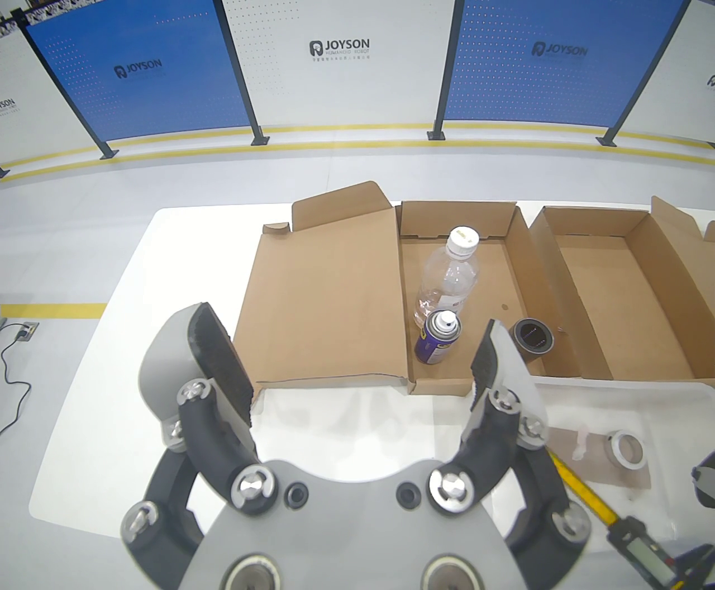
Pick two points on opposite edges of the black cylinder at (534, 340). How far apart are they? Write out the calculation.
Actual size ≈ 5.1 cm
Endpoints: (524, 318), (541, 355)
Size in the image = √((541 − 524)² + (355 − 318)²) = 41 px
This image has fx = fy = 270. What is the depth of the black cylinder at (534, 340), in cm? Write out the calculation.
Distance = focal length × actual size ÷ size in the image = 270 × 5.1 ÷ 41 = 33.6 cm
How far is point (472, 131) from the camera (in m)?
2.161
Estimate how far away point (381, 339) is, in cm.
35.8
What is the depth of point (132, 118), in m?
2.104
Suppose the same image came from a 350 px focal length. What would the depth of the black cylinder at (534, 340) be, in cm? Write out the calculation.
Distance = focal length × actual size ÷ size in the image = 350 × 5.1 ÷ 41 = 43.5 cm
